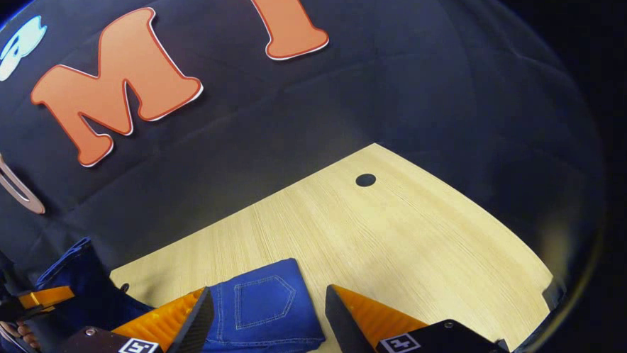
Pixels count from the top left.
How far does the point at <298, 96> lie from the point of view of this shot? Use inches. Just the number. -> 19.6
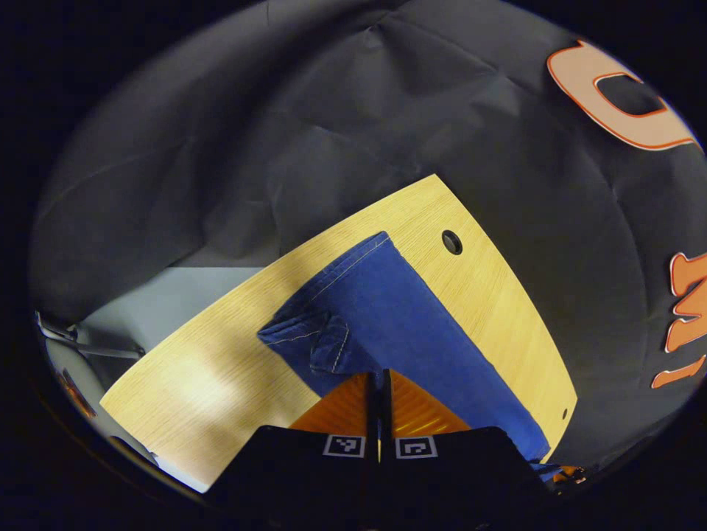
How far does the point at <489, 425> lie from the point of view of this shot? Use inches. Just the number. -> 12.0
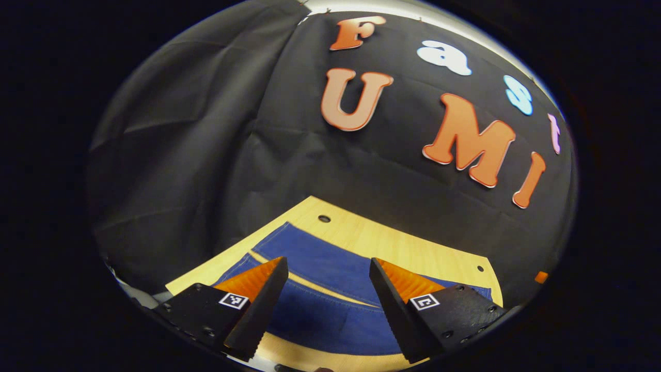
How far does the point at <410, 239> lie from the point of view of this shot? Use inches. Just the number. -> 29.7
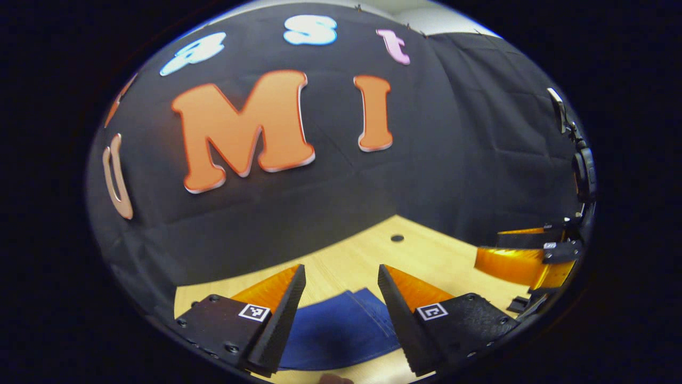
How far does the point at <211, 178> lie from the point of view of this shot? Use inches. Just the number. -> 14.4
